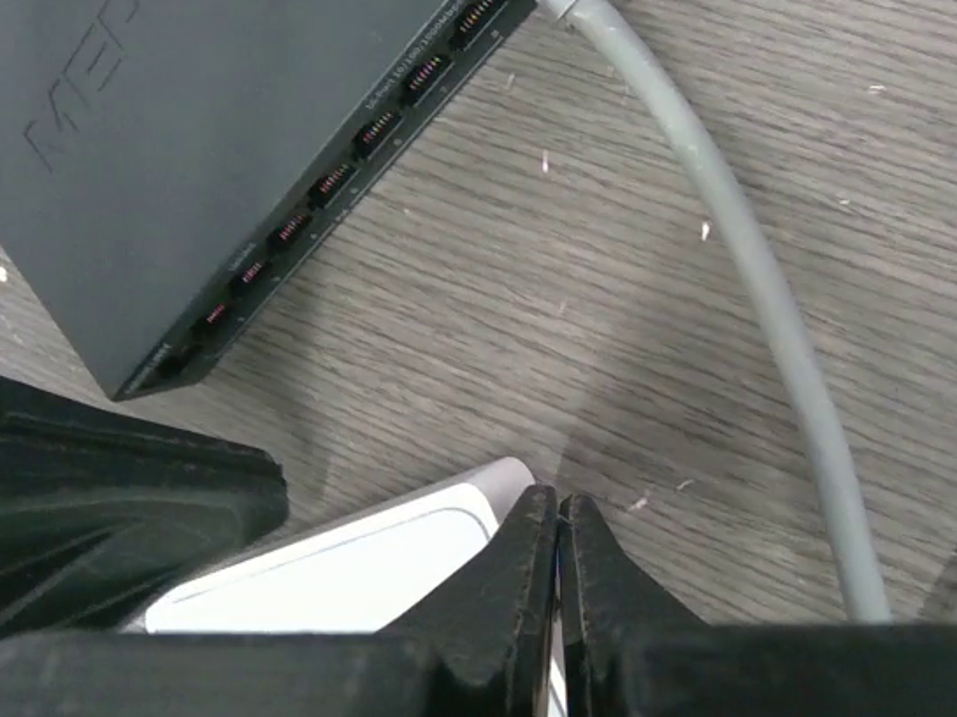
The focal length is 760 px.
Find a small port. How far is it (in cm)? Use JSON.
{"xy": [427, 74], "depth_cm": 13.9}
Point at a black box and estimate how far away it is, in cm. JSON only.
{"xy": [162, 127], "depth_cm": 14.9}
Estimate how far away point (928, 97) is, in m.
0.126
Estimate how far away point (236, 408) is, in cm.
18.9
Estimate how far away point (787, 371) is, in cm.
13.6
